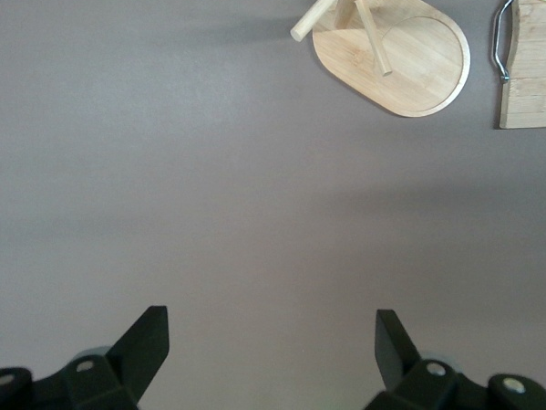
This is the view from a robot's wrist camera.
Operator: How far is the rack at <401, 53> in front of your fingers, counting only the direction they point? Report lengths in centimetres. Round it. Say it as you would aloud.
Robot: Thirty-three centimetres
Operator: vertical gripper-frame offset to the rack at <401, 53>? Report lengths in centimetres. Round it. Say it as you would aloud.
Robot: Twenty-two centimetres up
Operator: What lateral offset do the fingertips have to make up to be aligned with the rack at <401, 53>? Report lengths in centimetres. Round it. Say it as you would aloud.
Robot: Fifteen centimetres to the right
